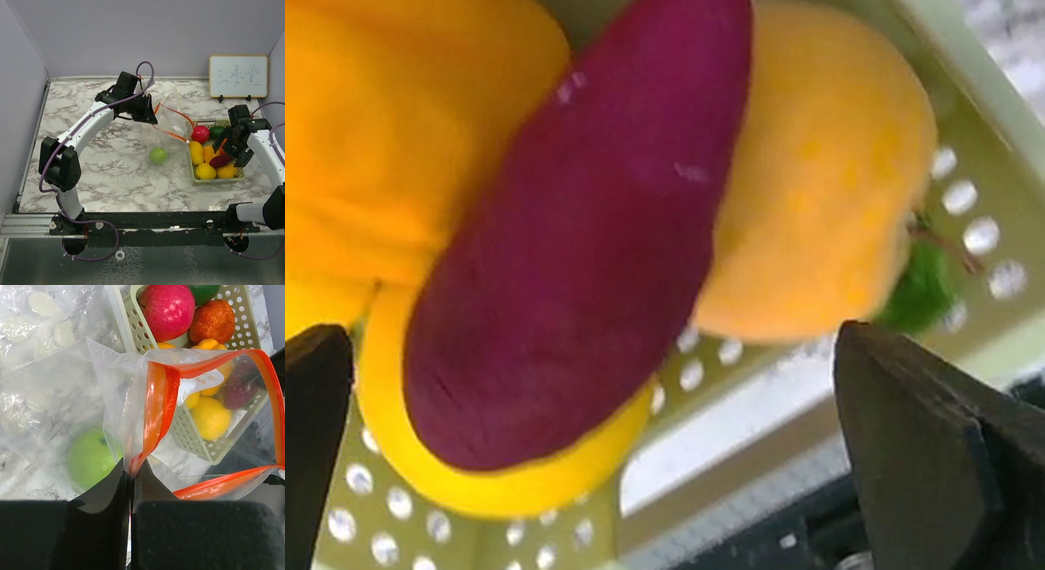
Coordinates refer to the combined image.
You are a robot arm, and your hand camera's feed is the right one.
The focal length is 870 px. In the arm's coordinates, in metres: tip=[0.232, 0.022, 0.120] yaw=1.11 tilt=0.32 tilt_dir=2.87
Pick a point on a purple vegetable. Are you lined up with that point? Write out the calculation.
Purple vegetable: pixel (584, 231)
Spot straight below the gripper: (591, 339)
Error right in the image: about -0.001 m
Error up in the image: about 0.022 m
Image right, in the arm's axes = (cos(yaw), sin(yaw)) = (cos(1.11), sin(1.11)) = (0.445, 0.896)
Image up, in the arm's axes = (-sin(yaw), cos(yaw)) = (-0.896, 0.445)
Move = error right * image right + error up * image up = -0.001 * (0.445, 0.896) + 0.022 * (-0.896, 0.445) = (-0.020, 0.009) m
Goal = tip + move = (0.232, 0.022) + (-0.020, 0.009) = (0.212, 0.031) m
Distance to move = sqrt((-0.020)^2 + 0.009^2) = 0.022 m
Lined up (within 0.02 m)? 0.022 >= 0.02, so no
